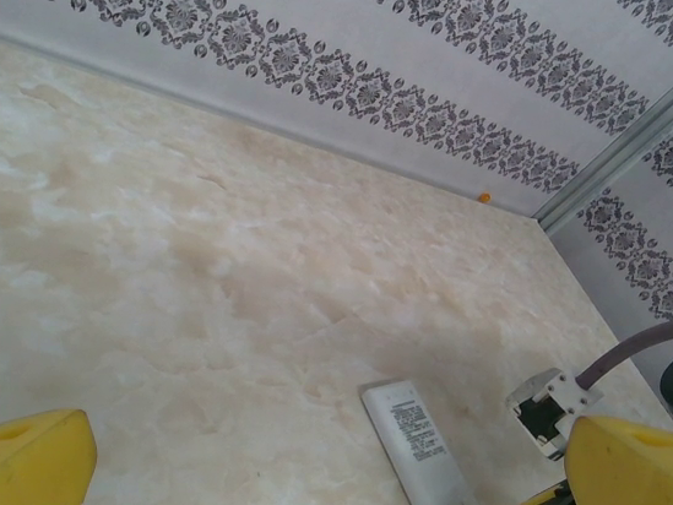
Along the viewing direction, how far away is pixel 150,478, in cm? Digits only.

25.6

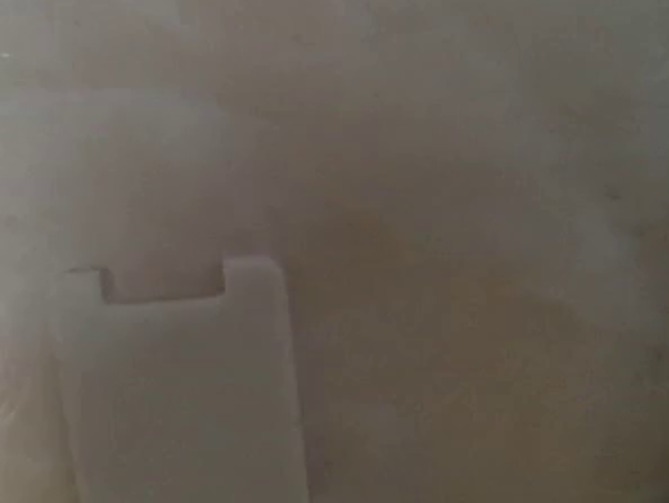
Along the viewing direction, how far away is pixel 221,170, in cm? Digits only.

8.6

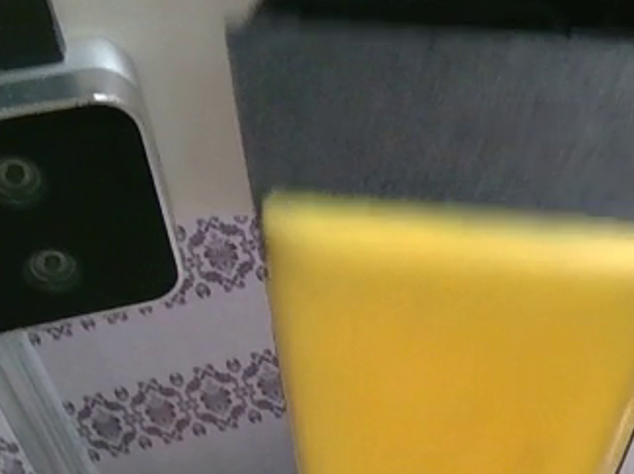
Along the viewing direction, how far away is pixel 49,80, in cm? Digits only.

12.4

